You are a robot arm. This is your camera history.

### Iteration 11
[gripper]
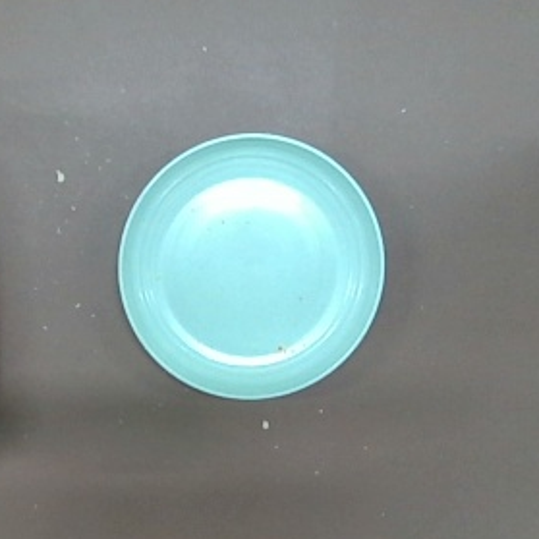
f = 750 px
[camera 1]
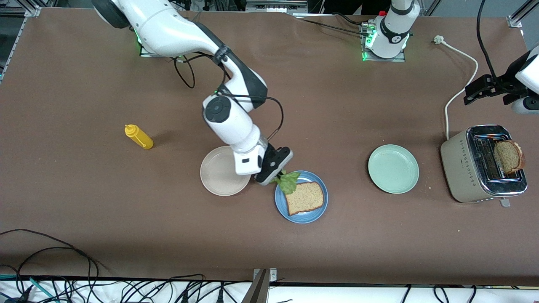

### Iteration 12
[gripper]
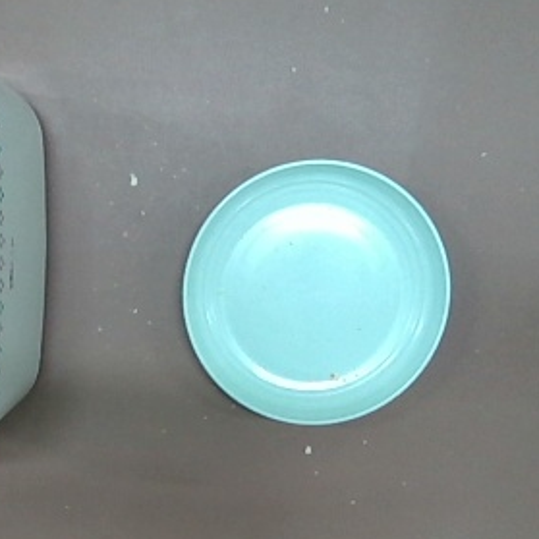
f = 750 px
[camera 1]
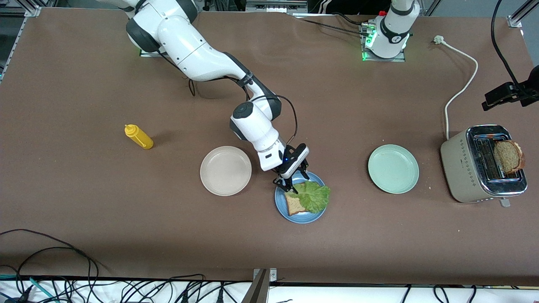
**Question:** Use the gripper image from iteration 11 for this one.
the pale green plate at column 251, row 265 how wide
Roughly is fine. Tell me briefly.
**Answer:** Probably around 199 mm.

